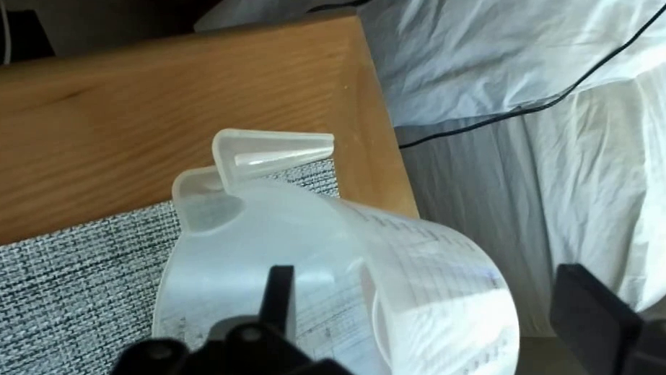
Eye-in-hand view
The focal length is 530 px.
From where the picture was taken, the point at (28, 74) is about 21 cm away.
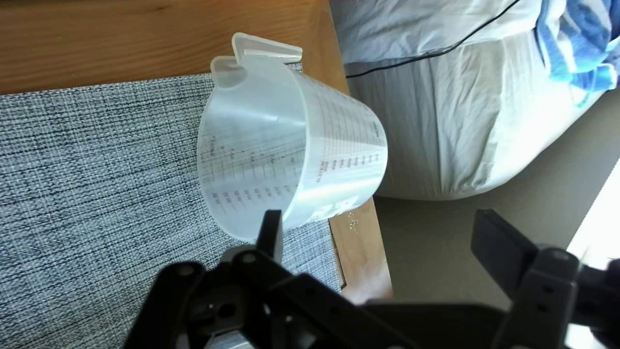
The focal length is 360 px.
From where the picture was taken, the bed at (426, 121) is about 63 cm away.
